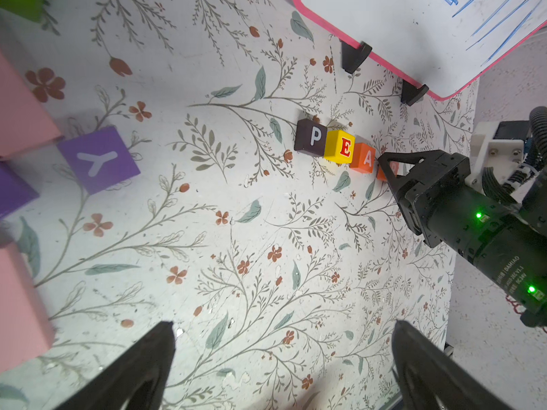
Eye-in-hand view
claw tip to the long pink block at pixel (18, 312) distance ... 14.7cm
the pink-framed whiteboard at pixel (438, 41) along-axis distance ahead of gripper ... 26.0cm
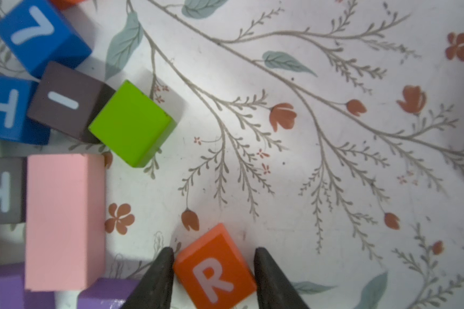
claw tip to the long pink block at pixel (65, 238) distance ... 7.3cm
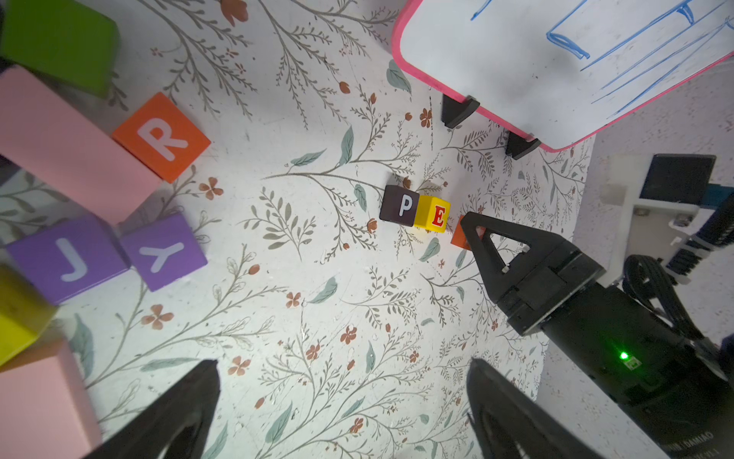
claw tip to the yellow block at pixel (432, 217) distance ... 17.5cm
